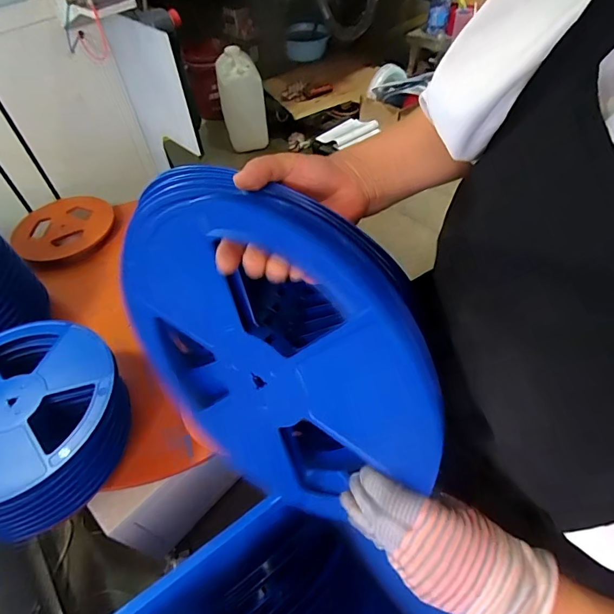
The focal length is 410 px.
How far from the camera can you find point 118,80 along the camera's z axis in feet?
3.81

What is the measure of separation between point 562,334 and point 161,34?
1157mm

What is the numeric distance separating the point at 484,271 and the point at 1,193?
4.569ft

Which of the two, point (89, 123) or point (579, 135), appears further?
point (89, 123)

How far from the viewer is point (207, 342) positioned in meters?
0.39

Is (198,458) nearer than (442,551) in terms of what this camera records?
No

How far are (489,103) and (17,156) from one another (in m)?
1.34

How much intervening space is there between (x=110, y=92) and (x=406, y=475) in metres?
1.32

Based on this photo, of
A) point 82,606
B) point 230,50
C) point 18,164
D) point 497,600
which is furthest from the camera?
point 230,50

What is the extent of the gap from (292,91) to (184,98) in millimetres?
1347

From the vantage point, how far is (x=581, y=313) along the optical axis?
195 millimetres

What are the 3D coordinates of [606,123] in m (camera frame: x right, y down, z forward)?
(0.133, -0.081, 0.181)

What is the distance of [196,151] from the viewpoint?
120.1 cm

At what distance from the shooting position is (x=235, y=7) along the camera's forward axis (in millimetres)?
2323

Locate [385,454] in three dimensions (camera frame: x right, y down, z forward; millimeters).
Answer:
(61, 115, 319)

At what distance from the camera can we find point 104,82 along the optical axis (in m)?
1.16

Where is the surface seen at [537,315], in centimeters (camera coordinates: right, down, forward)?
(12.1, 0.5, 21.5)

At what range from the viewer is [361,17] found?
2.22 m

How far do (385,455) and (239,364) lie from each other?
0.15 m

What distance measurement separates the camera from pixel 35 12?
3.472 feet

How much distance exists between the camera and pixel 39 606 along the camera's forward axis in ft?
3.39

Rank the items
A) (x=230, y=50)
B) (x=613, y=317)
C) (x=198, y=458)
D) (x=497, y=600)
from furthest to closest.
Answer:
(x=230, y=50) → (x=198, y=458) → (x=497, y=600) → (x=613, y=317)
